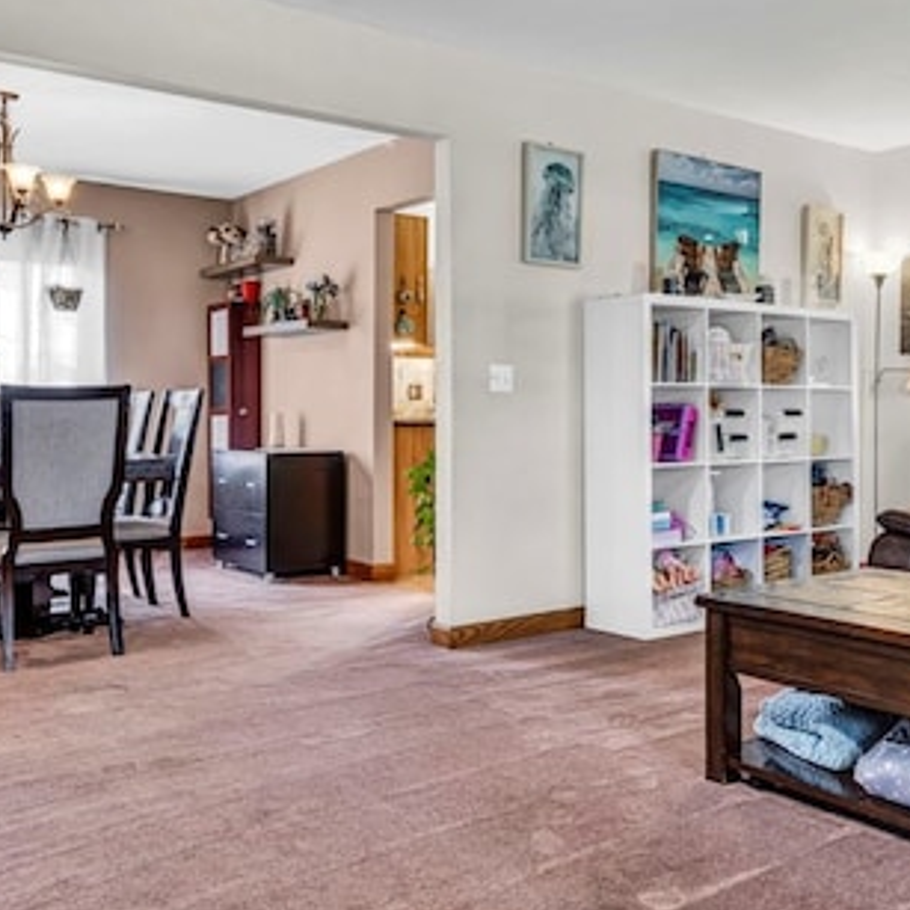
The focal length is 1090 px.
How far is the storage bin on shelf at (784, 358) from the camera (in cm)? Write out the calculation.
Endpoints: (771, 325), (771, 384)
True span ≈ 29.4 cm
Apparent span = 384 − 325 = 59 px
Distance = focal length × true span / apparent span = 1090 × 29.4 / 59 = 543.2 cm
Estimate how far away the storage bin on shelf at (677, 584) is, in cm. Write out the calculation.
Endpoints: (676, 548), (676, 628)
True span ≈ 35.7 cm
Apparent span = 628 − 548 = 80 px
Distance = focal length × true span / apparent span = 1090 × 35.7 / 80 = 486.4 cm
